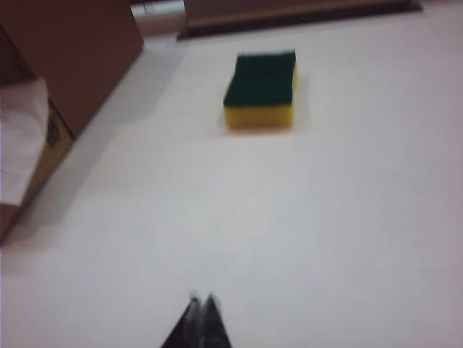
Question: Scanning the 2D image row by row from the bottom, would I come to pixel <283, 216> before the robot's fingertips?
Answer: No.

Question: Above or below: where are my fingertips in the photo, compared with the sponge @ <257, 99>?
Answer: Below.

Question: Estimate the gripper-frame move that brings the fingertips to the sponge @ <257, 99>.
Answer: 2.6 cm right / 2.7 cm down / 25.6 cm forward.

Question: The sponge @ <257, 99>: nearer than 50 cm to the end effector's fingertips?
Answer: Yes.

